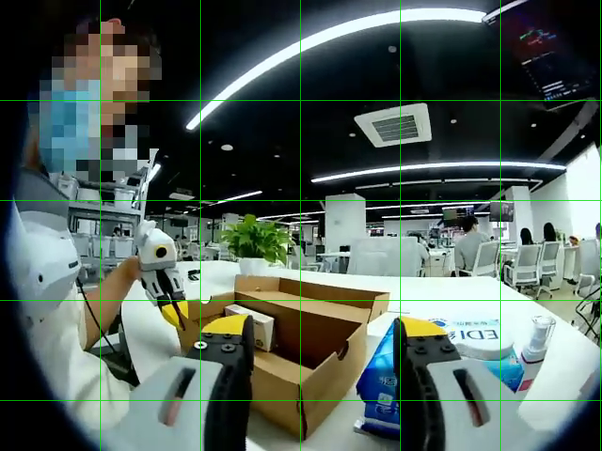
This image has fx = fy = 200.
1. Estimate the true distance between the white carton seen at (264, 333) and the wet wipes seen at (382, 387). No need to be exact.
about 24 cm
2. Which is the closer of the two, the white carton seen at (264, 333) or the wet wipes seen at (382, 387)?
the wet wipes
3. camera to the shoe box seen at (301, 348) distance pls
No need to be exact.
about 29 cm
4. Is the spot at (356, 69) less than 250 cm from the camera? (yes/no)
yes
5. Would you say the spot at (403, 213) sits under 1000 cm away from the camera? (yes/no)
yes
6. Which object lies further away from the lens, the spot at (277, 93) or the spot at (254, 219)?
the spot at (277, 93)
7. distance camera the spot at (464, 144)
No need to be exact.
about 249 cm
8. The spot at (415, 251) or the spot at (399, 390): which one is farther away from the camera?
the spot at (415, 251)
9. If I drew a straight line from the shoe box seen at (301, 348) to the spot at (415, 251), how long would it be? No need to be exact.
about 105 cm
